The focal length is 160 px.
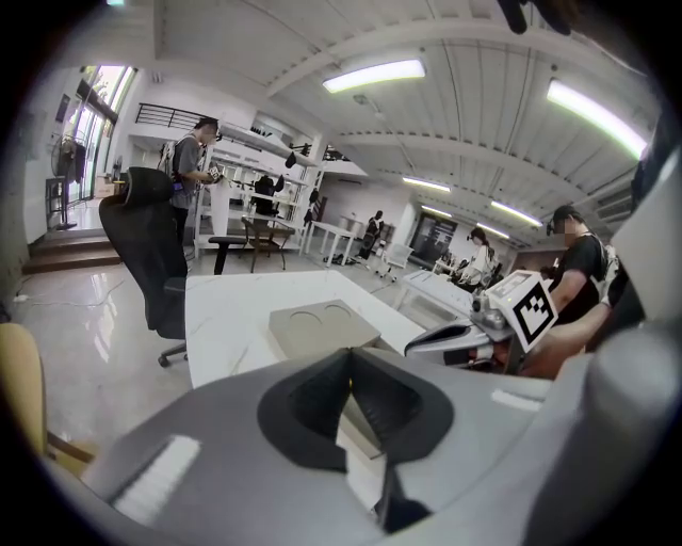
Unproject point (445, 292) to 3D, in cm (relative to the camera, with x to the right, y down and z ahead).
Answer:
(83.9, 18.0, 118.2)

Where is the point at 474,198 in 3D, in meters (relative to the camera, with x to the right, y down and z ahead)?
(3.654, -2.008, 3.521)

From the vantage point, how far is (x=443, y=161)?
267.2 centimetres

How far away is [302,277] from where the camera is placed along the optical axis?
2.288ft

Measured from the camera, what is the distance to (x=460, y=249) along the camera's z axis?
4.643m

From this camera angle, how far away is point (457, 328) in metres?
0.195

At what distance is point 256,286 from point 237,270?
1.749 metres

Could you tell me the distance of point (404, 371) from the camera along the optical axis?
0.216 feet

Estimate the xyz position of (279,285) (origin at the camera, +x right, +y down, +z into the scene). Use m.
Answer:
(-0.239, 0.054, 0.576)

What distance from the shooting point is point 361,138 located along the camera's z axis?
287.2cm

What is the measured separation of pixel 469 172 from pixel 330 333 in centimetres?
411.9

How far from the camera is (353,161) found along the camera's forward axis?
148.30 inches

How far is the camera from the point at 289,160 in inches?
86.32

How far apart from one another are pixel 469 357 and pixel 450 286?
1602 mm

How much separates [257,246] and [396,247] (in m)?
2.975

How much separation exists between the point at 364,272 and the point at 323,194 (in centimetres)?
345.1

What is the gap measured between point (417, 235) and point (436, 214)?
95.7cm

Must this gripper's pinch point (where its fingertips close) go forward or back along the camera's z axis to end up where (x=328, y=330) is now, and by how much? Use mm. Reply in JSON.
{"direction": "forward", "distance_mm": 265}

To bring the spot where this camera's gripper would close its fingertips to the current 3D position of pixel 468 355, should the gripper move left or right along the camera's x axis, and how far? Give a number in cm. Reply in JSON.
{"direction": "right", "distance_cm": 13.6}

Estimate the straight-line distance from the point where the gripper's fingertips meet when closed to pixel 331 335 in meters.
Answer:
0.273

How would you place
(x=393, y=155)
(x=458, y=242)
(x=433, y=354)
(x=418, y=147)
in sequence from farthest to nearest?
(x=458, y=242)
(x=393, y=155)
(x=418, y=147)
(x=433, y=354)

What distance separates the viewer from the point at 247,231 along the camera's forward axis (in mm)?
2120

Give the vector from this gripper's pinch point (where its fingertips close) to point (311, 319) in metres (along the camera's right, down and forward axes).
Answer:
(-0.088, 0.070, 0.282)

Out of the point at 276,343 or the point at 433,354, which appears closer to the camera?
the point at 433,354

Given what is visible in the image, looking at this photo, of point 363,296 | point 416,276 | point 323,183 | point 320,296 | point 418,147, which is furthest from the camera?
point 323,183

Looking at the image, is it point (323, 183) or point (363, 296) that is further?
point (323, 183)

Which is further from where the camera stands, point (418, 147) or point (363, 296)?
point (418, 147)
